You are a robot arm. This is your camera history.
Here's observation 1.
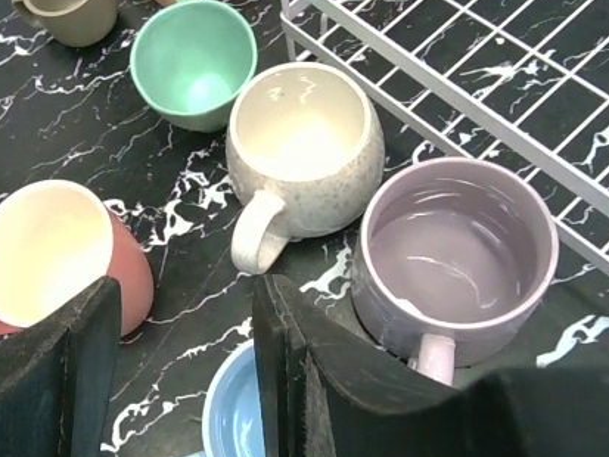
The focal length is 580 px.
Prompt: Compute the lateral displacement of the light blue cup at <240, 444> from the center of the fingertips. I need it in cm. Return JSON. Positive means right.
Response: {"right_cm": 1.9}

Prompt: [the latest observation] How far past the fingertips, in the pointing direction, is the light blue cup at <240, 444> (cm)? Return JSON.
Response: {"answer_cm": 1.6}

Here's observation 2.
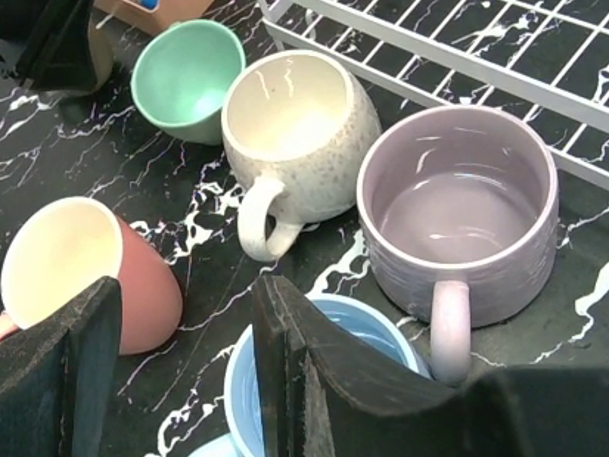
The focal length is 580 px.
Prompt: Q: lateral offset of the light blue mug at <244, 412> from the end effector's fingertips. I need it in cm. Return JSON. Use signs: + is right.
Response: {"right_cm": 2.0}

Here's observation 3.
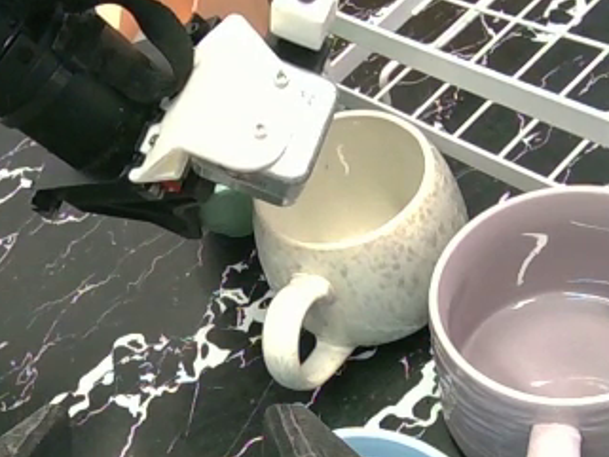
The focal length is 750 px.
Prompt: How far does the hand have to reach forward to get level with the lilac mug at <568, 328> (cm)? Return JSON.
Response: {"answer_cm": 12.5}

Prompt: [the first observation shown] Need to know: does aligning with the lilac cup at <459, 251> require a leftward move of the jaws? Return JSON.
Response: {"answer": false}

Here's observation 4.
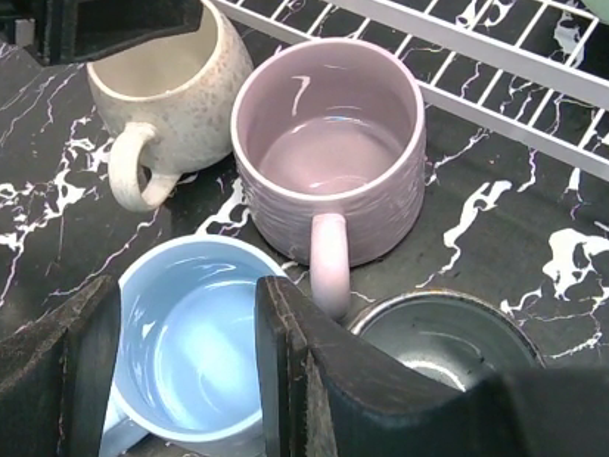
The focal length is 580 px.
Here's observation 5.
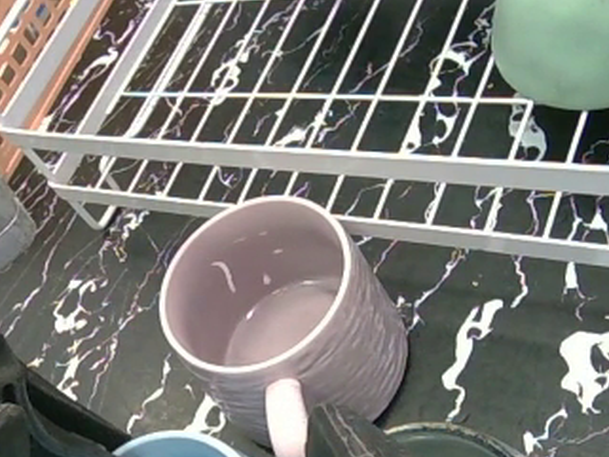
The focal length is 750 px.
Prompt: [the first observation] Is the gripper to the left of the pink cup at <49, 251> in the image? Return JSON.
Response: {"answer": false}

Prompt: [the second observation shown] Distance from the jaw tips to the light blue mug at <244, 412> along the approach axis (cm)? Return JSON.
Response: {"answer_cm": 2.4}

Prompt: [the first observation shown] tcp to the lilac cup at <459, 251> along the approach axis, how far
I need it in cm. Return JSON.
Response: {"answer_cm": 12.7}

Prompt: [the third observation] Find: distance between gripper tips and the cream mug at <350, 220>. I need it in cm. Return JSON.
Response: {"answer_cm": 23.0}

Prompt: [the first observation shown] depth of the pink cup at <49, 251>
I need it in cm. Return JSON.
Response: {"answer_cm": 34.6}

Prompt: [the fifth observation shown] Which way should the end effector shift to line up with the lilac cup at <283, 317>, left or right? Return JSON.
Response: {"answer": "right"}

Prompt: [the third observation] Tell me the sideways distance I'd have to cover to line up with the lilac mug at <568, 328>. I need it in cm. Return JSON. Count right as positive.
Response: {"right_cm": 16.9}

